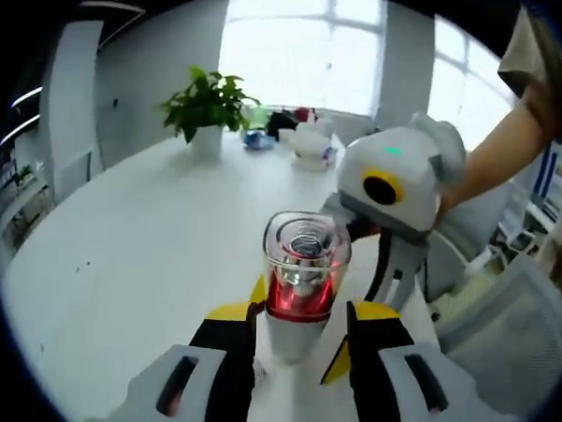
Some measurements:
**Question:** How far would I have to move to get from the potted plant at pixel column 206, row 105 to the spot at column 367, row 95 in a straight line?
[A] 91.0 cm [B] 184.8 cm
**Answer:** B

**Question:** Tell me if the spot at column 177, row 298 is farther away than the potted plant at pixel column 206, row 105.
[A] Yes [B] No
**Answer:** B

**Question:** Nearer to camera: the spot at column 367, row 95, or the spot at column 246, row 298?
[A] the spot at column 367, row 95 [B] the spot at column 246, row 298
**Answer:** B

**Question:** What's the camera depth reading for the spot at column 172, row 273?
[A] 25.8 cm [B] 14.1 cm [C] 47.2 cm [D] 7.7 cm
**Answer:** A

